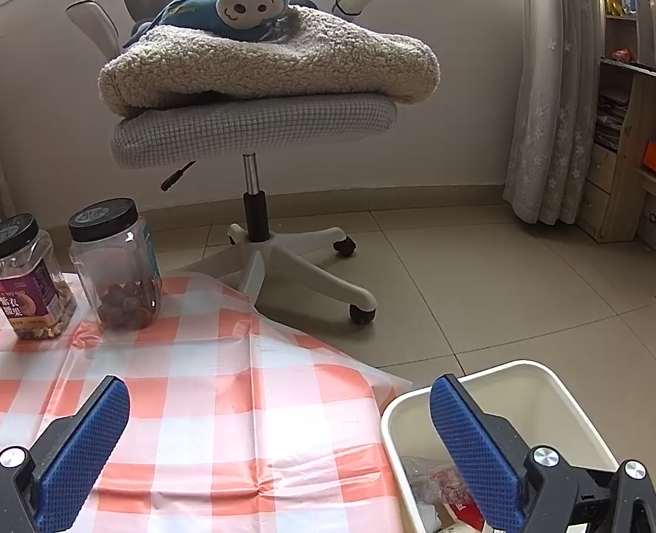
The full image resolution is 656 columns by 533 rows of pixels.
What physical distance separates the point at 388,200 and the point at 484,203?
437 mm

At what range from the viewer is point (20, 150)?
981 millimetres

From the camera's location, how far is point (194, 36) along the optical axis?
1.450 ft

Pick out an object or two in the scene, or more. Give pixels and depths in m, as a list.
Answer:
- white bin (561,396): 0.342 m
- trash (447,516): 0.402 m
- checked tablecloth (222,426): 0.328 m

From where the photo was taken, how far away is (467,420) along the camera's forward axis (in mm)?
86

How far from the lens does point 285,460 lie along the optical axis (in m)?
0.297

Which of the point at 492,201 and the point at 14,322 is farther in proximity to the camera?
the point at 492,201

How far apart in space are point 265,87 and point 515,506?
54.0cm

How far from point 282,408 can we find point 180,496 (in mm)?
134

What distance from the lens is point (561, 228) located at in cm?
129.9

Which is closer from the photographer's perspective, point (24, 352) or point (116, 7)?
point (24, 352)

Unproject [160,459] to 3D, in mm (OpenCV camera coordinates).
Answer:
(-153, 183, 288)

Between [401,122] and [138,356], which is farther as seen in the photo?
[401,122]

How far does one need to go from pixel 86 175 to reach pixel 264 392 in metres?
1.198

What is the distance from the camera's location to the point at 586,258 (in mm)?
1113

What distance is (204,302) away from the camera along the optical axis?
1.634ft

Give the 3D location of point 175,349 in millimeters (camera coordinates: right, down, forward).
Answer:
(-183, 101, 414)

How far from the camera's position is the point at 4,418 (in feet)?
0.951
